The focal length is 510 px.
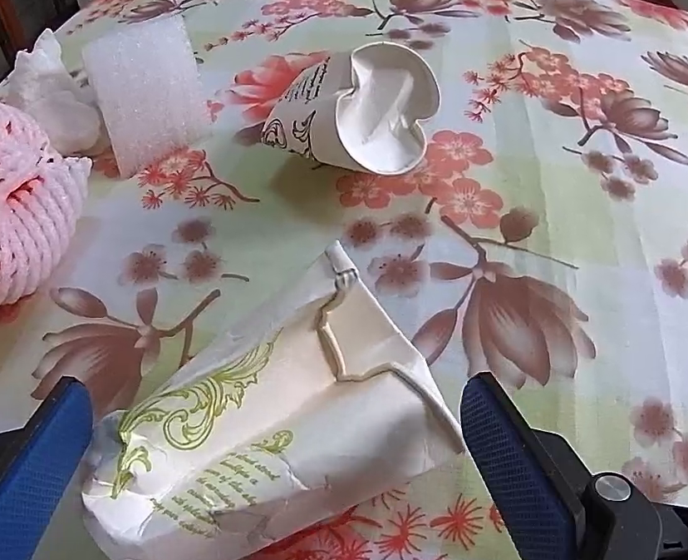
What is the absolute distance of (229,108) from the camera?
256 millimetres

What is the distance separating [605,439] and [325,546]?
9.2cm

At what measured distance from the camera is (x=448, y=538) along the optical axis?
131 millimetres

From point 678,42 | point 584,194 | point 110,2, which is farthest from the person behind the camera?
point 110,2

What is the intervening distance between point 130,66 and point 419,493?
0.213 m

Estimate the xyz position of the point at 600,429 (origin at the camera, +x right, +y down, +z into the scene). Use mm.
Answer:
(83, 48, 146)

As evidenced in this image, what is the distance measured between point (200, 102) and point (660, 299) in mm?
224

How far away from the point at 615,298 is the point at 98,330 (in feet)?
0.638

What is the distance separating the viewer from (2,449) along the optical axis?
0.075 meters

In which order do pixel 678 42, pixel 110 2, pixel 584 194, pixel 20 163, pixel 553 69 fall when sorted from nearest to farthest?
pixel 20 163 < pixel 584 194 < pixel 553 69 < pixel 678 42 < pixel 110 2

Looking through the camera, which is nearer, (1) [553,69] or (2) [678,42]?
(1) [553,69]

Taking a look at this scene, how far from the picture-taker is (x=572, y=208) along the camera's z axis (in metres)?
0.201

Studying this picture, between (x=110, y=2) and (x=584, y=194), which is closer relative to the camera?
(x=584, y=194)

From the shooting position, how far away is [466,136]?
0.231m

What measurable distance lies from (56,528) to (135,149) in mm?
172

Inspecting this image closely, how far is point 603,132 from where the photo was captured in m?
0.231

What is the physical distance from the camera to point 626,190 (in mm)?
206

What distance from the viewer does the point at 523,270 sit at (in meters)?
0.184

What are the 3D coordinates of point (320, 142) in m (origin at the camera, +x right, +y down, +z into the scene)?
(-0.008, -0.049, 0.181)

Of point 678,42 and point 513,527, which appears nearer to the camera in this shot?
point 513,527

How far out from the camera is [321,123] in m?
0.176

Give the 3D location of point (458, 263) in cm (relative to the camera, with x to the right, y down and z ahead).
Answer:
(4.2, -0.6, 18.7)

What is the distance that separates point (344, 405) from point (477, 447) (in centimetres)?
3.3
